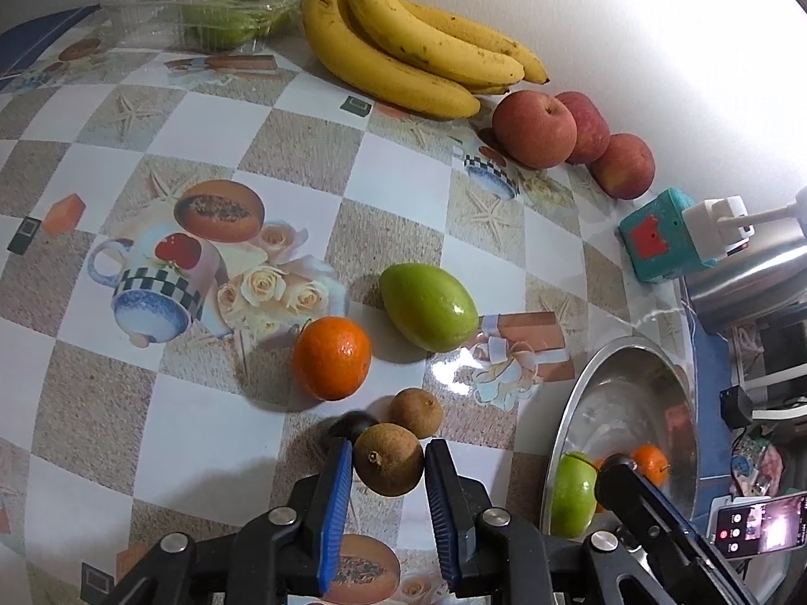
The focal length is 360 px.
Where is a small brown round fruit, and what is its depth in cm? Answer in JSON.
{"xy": [415, 410], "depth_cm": 16.5}
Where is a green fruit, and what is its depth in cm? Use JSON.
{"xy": [428, 304], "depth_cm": 16.6}
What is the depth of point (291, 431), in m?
0.164
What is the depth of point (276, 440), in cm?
16.1
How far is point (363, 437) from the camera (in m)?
0.124
